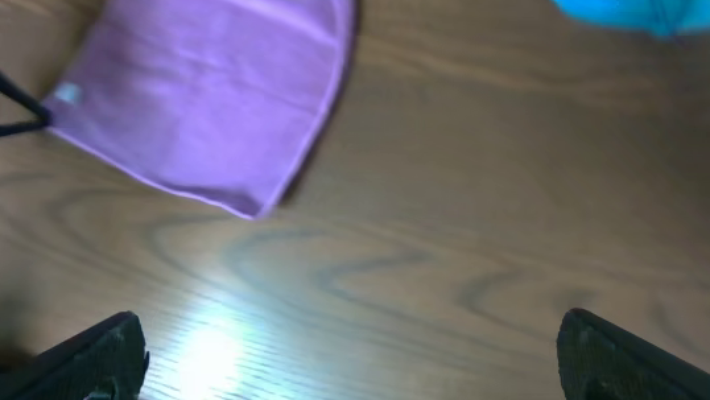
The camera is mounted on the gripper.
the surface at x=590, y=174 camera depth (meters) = 0.415
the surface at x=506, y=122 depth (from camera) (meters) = 0.427
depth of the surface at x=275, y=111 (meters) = 0.447
